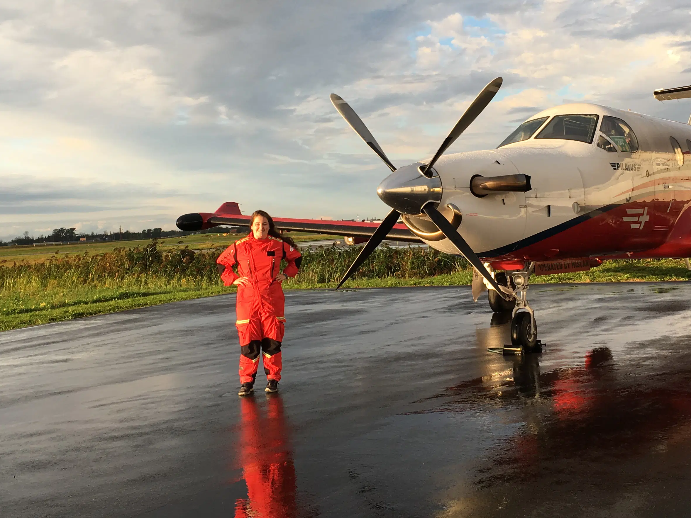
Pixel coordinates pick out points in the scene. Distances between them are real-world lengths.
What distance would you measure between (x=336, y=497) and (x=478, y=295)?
12515 millimetres

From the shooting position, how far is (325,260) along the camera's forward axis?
3172 centimetres

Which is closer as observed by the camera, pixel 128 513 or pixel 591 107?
pixel 128 513

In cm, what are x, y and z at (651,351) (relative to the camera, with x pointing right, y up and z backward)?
(445, -134, -1053)

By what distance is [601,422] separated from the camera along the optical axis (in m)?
6.93

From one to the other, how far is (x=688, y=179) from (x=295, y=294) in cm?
1400

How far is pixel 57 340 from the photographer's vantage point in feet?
52.3

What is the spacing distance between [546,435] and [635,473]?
1.22 m

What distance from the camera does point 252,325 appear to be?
9.35m

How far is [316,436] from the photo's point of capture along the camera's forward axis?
7.15 meters

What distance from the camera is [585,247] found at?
11473 mm

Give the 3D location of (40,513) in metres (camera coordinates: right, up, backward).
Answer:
(-2.16, -1.80, -5.61)

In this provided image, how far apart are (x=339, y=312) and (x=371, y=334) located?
4120 millimetres

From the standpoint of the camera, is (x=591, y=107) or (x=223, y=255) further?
(x=591, y=107)

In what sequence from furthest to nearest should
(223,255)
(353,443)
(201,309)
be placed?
(201,309)
(223,255)
(353,443)

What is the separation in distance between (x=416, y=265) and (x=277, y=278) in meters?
20.1

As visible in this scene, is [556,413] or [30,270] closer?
[556,413]

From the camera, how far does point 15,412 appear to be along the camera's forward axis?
928 centimetres

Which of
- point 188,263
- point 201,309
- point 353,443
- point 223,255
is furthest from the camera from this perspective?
point 188,263

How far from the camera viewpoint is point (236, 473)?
20.3 ft

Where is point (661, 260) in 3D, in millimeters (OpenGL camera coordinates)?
(12838, -61, -29100)

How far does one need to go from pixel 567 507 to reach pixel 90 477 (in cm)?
385

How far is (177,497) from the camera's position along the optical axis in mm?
5705
